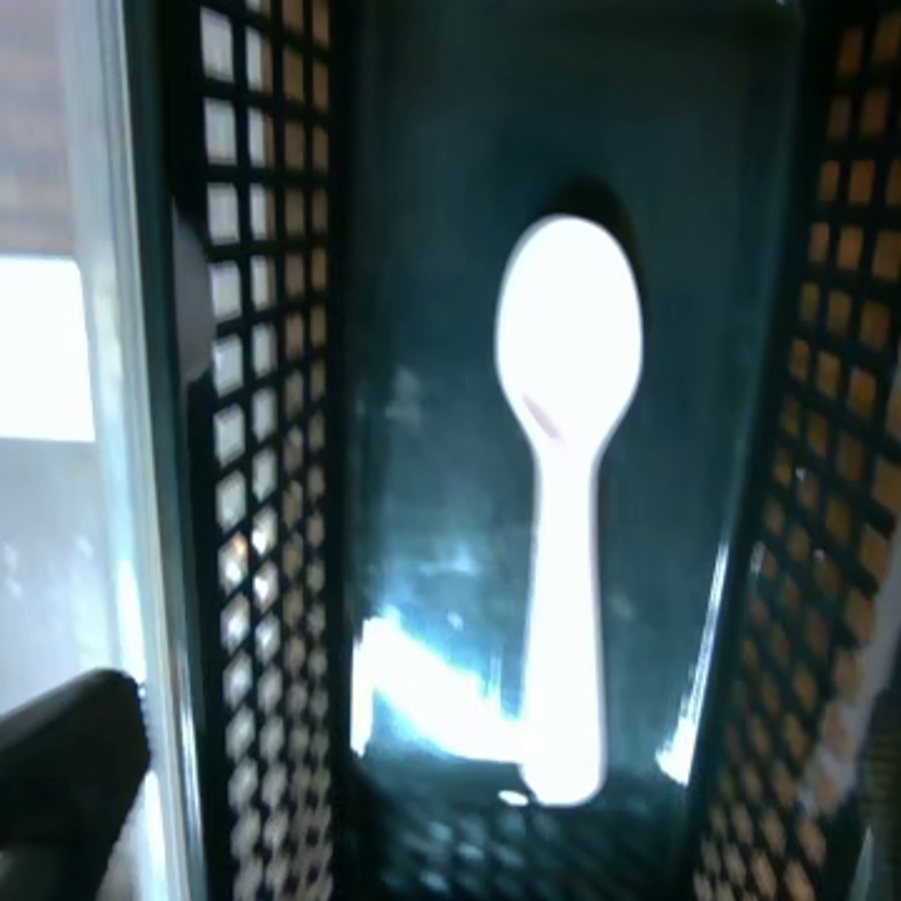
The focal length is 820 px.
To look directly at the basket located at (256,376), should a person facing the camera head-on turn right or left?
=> right
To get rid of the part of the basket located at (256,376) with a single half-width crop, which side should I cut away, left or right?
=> left
